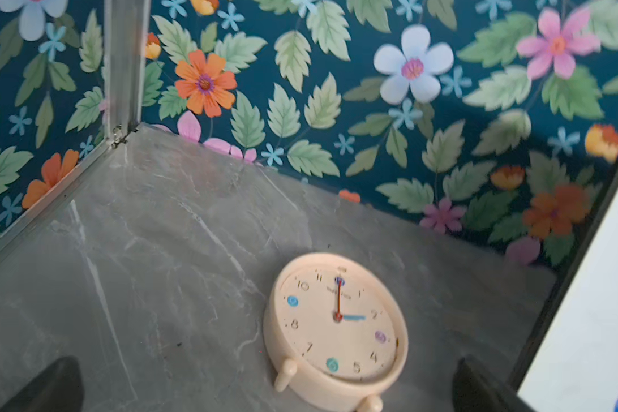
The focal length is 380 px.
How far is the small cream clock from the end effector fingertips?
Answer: 254 mm.
